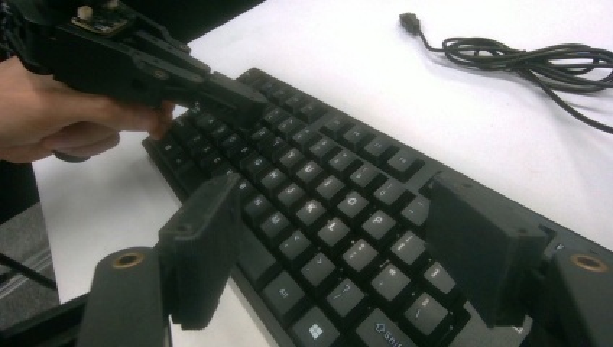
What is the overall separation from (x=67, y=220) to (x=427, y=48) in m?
0.342

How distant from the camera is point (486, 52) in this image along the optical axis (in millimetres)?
265

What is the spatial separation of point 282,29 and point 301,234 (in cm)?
32.2

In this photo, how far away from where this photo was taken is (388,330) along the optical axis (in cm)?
12.8

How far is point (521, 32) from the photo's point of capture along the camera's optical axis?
0.280m

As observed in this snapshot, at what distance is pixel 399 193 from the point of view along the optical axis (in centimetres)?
16.9

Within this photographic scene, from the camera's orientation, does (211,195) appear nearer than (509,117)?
Yes

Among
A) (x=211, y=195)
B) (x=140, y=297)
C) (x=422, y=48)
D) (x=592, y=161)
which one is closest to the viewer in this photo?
(x=140, y=297)

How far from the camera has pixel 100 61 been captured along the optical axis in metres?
0.166

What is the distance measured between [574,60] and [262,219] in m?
0.250

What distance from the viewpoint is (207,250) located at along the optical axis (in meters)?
0.071

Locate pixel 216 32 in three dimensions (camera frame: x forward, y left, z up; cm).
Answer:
(44.9, 12.9, 20.2)

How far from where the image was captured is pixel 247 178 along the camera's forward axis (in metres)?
0.214

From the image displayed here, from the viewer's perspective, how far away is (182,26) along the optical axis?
1.576 feet

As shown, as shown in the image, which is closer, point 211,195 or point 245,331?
point 211,195

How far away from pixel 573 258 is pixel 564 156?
163 millimetres

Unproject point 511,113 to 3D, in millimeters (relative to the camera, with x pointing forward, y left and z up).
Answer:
(219, -144, 42)

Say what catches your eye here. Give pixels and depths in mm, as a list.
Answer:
- keyboard (326,188): 184 mm
